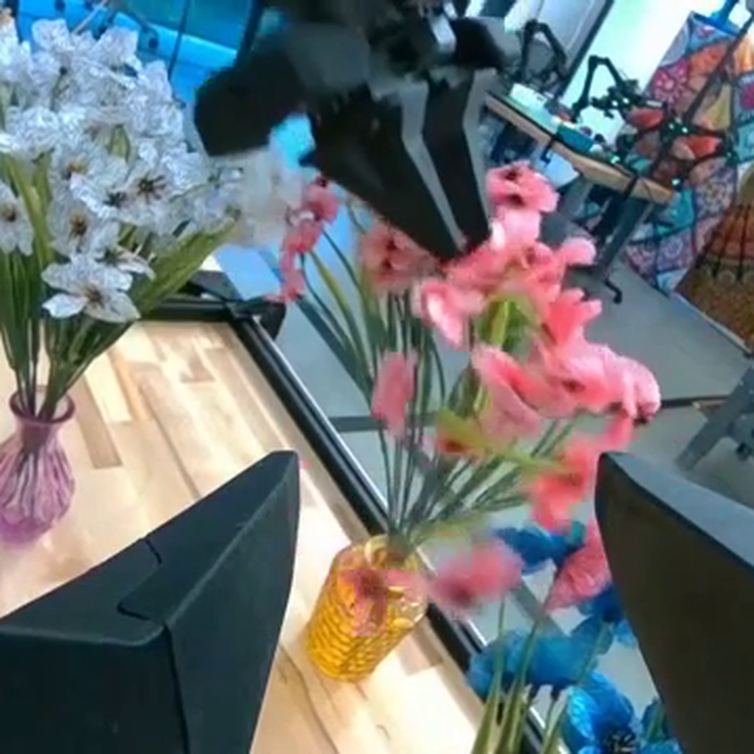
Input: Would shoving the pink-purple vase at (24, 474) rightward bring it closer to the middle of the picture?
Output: yes
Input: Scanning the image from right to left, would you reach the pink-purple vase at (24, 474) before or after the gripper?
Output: after
